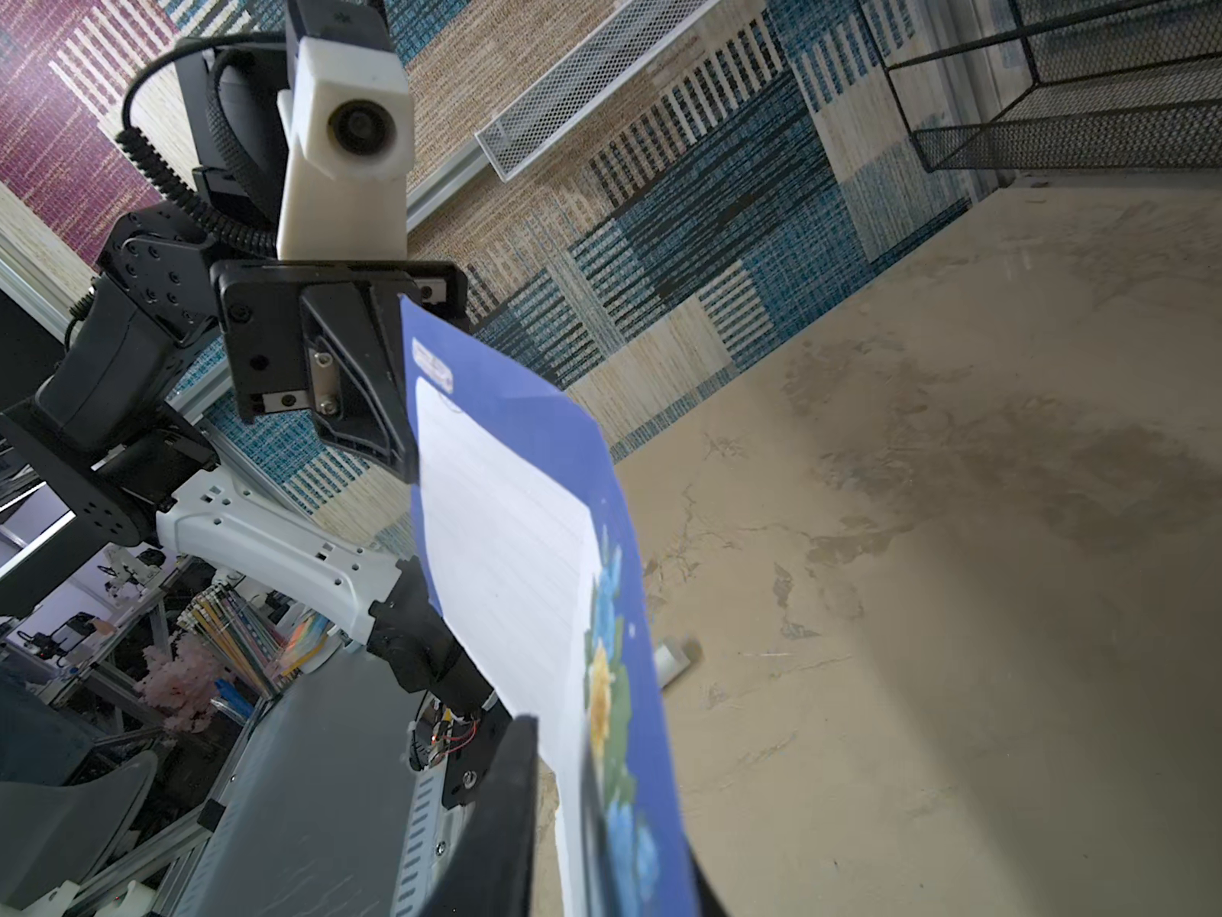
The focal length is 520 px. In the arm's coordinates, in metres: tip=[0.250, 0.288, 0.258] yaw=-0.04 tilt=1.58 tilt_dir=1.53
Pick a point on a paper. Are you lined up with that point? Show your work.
Paper: at (525, 536)
Spot straight below the gripper: below the picture
Error right in the picture ≈ -0.005 m
Error up in the picture ≈ 0.052 m
Picture right, in the arm's axes = (cos(yaw), sin(yaw)) = (cos(-0.04), sin(-0.04)) = (0.999, -0.040)
Picture up, in the arm's axes = (-sin(yaw), cos(yaw)) = (0.040, 0.999)
Move = error right * picture right + error up * picture up = -0.005 * (0.999, -0.040) + 0.052 * (0.040, 0.999) = (-0.003, 0.052) m
Target = tip + move = (0.250, 0.288) + (-0.003, 0.052) = (0.247, 0.340) m
Distance to move = sqrt((-0.003)^2 + 0.052^2) = 0.052 m
Lined up (within 0.02 m)? 0.052 >= 0.02, so no
